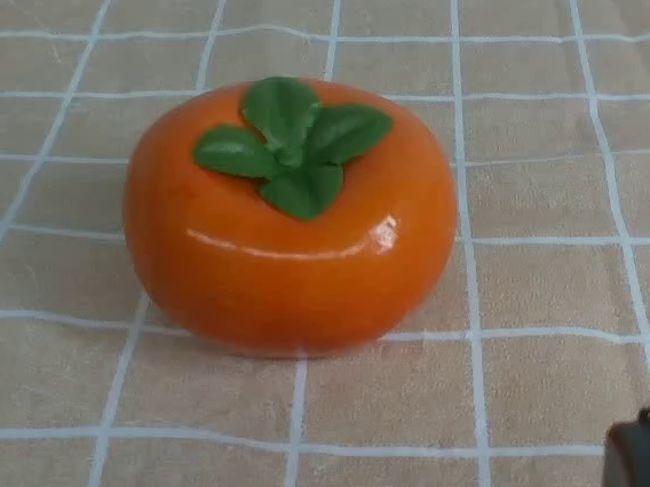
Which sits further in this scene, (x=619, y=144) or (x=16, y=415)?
(x=619, y=144)

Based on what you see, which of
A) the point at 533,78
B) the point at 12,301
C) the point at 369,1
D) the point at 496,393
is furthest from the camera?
the point at 369,1

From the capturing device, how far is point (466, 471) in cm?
25.5

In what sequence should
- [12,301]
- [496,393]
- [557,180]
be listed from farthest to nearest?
[557,180], [12,301], [496,393]

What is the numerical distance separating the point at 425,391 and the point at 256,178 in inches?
2.85

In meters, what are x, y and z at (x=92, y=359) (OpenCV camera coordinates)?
(-0.064, 0.032, 0.287)

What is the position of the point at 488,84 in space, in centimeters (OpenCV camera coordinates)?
(6.0, -5.9, 38.0)

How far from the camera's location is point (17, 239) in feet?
1.068

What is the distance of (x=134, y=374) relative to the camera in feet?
0.927

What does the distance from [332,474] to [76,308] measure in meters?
0.095

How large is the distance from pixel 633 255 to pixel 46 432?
0.175 m

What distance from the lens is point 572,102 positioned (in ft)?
1.212

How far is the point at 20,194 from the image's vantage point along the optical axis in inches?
13.49

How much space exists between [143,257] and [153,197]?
1.6 centimetres

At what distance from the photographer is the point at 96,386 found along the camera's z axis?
280 mm

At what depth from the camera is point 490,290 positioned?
0.301 meters

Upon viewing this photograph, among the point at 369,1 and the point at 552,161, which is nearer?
the point at 552,161

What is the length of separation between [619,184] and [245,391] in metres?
0.143

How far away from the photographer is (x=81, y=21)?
1.394 feet

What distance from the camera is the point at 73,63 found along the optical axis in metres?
0.402

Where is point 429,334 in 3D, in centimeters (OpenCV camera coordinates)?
(2.9, 2.6, 28.9)

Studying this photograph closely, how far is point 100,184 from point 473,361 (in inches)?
5.54

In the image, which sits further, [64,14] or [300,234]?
[64,14]
